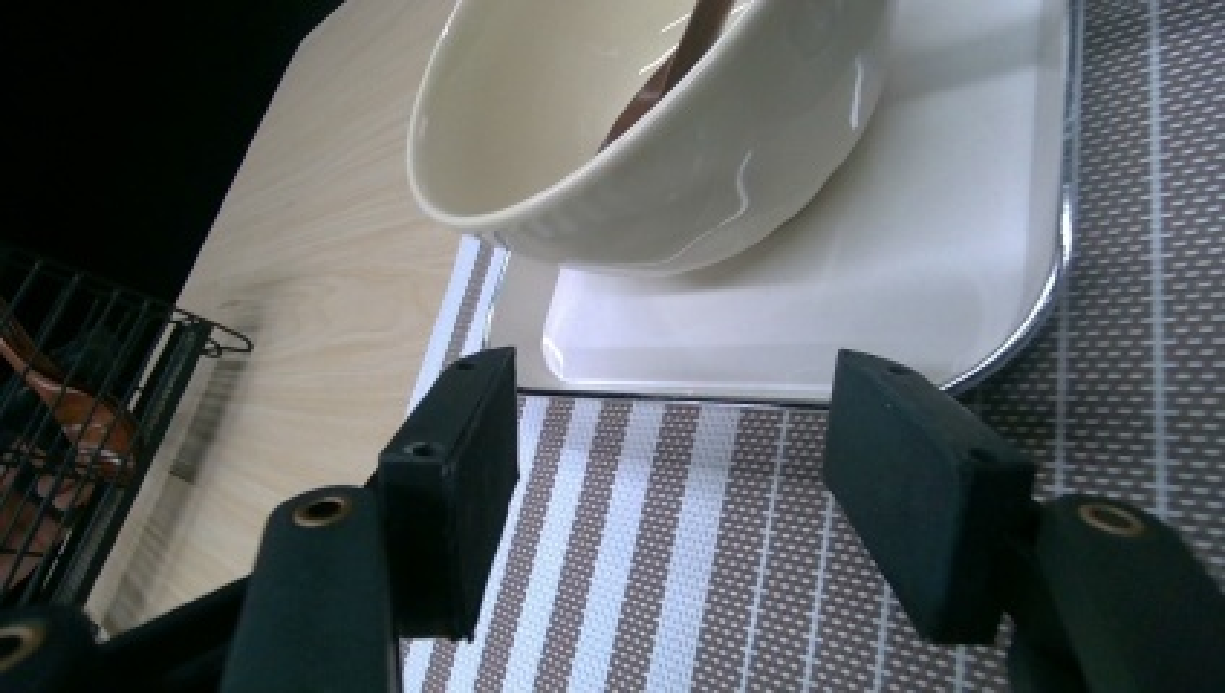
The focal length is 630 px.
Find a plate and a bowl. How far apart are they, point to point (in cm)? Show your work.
Plate: pixel (908, 272), depth ~ 13.2 cm
Bowl: pixel (648, 206), depth ~ 11.5 cm
Gap in the image plane ~ 5.7 cm
Depth gap = 13.2 - 11.5 = 1.7 cm
Straight-line distance = sqrt(gap in the image plane**2 + depth gap**2) = sqrt(5.7**2 + 1.7**2) = 5.9 cm
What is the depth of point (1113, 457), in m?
0.101
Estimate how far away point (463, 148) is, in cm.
16.9
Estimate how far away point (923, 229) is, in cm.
13.4
